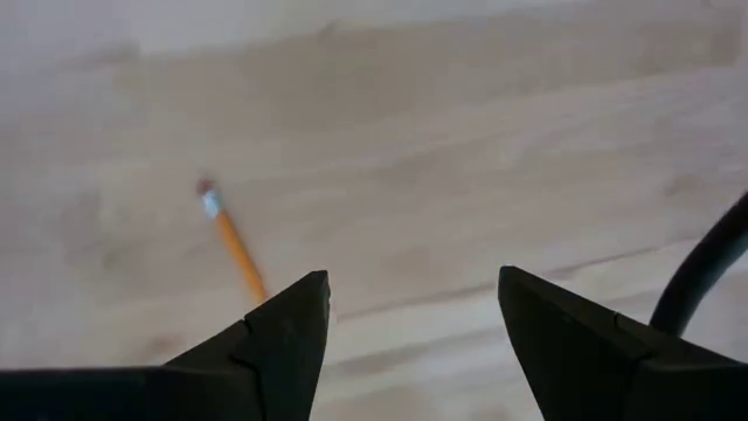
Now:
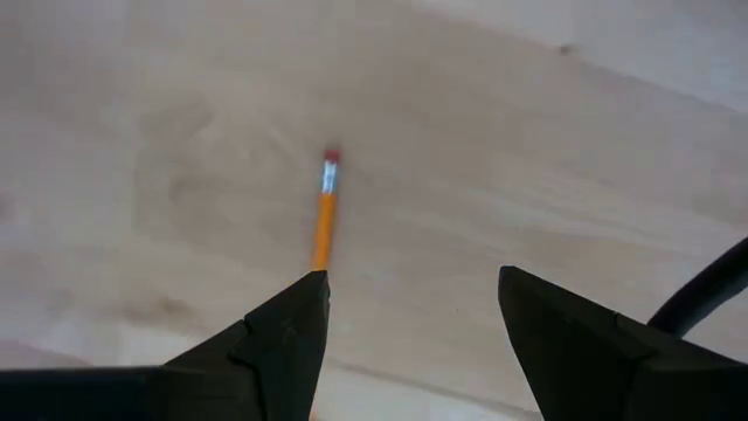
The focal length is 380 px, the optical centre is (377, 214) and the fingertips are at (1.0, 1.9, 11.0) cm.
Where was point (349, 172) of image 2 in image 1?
[225, 192]
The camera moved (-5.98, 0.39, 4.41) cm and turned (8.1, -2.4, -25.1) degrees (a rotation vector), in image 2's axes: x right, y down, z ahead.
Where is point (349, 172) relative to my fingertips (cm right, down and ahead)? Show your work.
Match in image 1: (225, 192)
Lens distortion: small
With the camera's turn undone = (225, 192) rotated by (-8.1, 2.4, 25.1) degrees = (256, 186)
Shift in x = 256 - 349 = -93 px
Pixels from centre = 256 - 377 = -121 px
Depth = (focal length * move right - pixels from centre * move ahead) / shift = (380 * (-5.98) - (-121) * 4.41) / (-93) = (-2272.4 - (-533.61)) / (-93) = -1738.79 / (-93) = 18.7 cm
Right of the camera = (x - centre x) * depth / focal length = (349 - 377) * 18.7 / 380 = -1.4 cm
Down from the camera = (y - centre y) * depth / focal length = (172 - 214) * 18.7 / 380 = -2.1 cm
From the fingertips = (right, down, depth) - fingertips = (-1.4, -2.1, 18.7) - (1.0, 1.9, 11.0) = (-2.4, -4.0, 7.7) cm
Between the fingers? no
